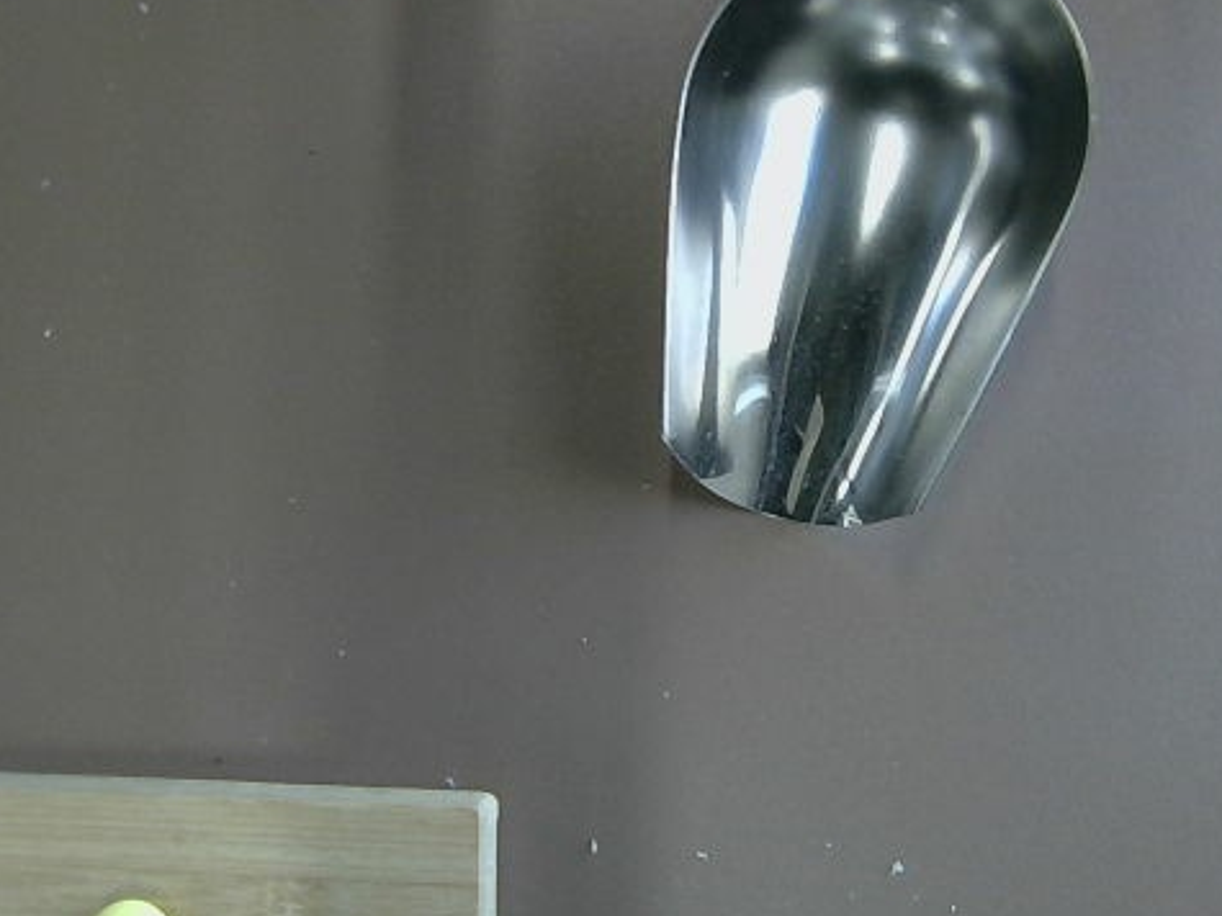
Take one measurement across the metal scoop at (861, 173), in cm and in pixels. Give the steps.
Actual span ≈ 9.4 cm
Opposite edges: (678, 151), (1071, 200)
Span in pixels = √((1071 - 678)² + (200 - 151)²) = 396 px
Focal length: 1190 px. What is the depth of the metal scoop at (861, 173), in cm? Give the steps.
Depth = focal length × actual span / span in pixels = 1190 × 9.4 / 396 = 28.2 cm
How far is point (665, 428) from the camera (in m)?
0.300
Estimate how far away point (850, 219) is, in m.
0.297
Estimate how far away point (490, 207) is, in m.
0.328
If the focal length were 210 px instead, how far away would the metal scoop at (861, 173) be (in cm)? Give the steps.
Depth = focal length × actual span / span in pixels = 210 × 9.4 / 396 = 5.0 cm
